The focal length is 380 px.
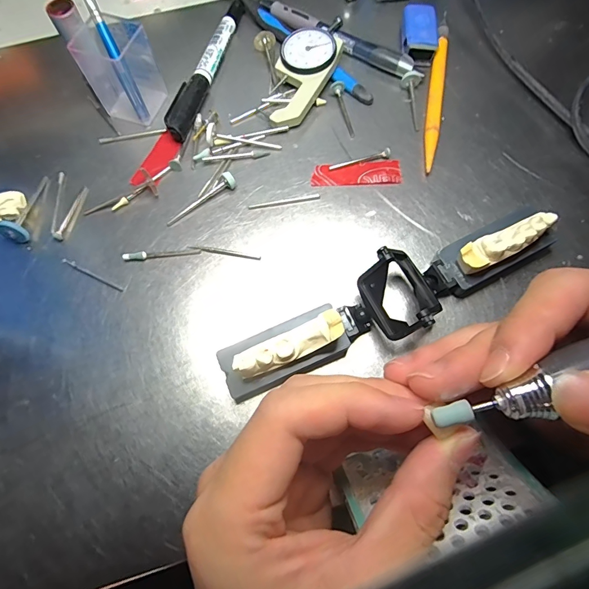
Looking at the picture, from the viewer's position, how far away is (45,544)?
0.567ft

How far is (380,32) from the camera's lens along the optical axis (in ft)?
0.94

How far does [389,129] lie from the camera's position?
9.79 inches

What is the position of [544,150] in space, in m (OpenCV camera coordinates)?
(0.161, -0.093, 0.242)

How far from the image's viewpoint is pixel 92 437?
7.31 inches

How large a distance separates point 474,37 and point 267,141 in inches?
7.04

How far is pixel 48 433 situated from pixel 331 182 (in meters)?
0.20

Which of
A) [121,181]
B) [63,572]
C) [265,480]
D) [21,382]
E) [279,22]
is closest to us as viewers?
[265,480]

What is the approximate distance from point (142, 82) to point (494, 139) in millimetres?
236

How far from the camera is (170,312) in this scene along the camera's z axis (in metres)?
0.21

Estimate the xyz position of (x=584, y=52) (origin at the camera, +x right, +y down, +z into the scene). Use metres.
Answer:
(0.206, -0.172, 0.268)

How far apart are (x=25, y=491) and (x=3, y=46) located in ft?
1.03

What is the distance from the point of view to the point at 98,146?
24.7cm

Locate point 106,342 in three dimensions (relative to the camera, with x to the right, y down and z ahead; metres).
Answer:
(-0.100, 0.026, 0.201)

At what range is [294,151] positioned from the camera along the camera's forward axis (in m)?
0.24

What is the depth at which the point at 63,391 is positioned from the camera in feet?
0.63

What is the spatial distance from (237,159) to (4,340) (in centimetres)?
16.8

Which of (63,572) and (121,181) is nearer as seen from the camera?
(63,572)

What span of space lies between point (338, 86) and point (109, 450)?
25.6 centimetres

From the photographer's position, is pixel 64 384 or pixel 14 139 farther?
pixel 14 139

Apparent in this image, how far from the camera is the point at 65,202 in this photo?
9.18 inches

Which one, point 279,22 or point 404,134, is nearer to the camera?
point 404,134

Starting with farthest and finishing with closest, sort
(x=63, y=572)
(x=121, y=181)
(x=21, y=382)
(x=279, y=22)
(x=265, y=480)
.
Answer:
(x=279, y=22) → (x=121, y=181) → (x=21, y=382) → (x=63, y=572) → (x=265, y=480)
